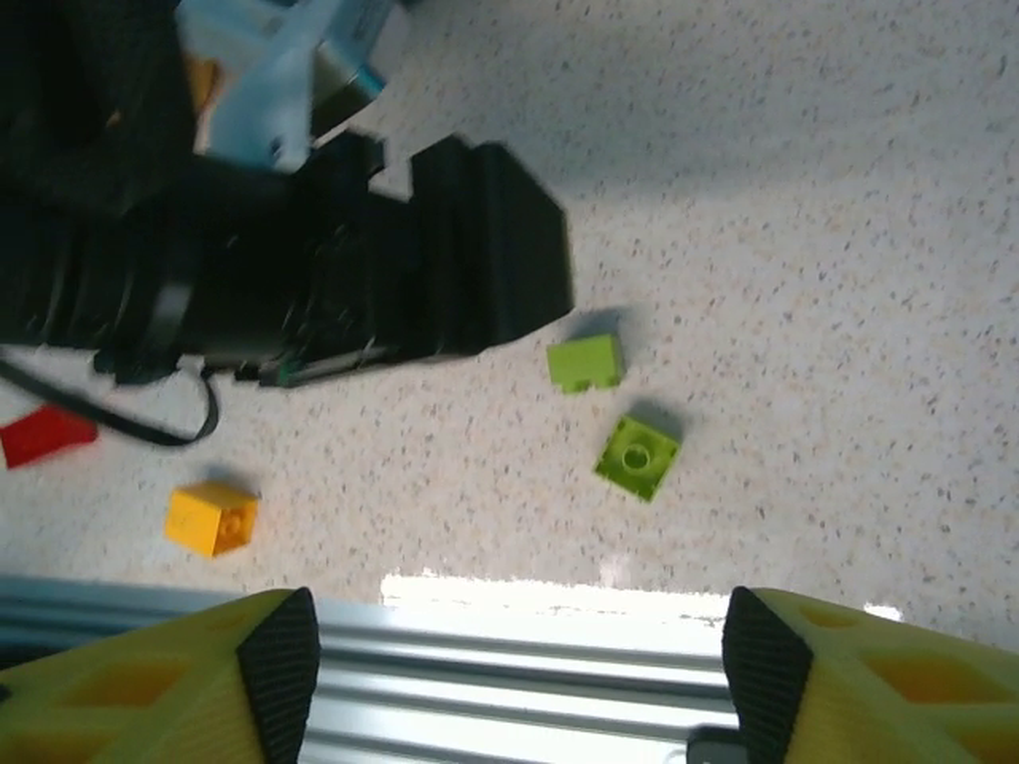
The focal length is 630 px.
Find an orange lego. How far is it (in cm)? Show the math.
Pixel: (210, 519)
Edge pixels: (167, 507), (252, 528)
Size in pixels = √((252 - 167)² + (528 - 507)²) = 88 px
True size ≈ 5.0 cm
Distance = focal length × true size / size in pixels = 630 × 5.0 / 88 = 35.8 cm
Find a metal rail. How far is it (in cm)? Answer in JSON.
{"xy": [526, 637], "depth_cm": 33.8}
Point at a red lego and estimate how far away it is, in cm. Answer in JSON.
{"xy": [45, 433], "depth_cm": 41.8}
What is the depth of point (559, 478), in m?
0.328
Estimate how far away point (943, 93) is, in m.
0.268
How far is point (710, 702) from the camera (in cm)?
31.0
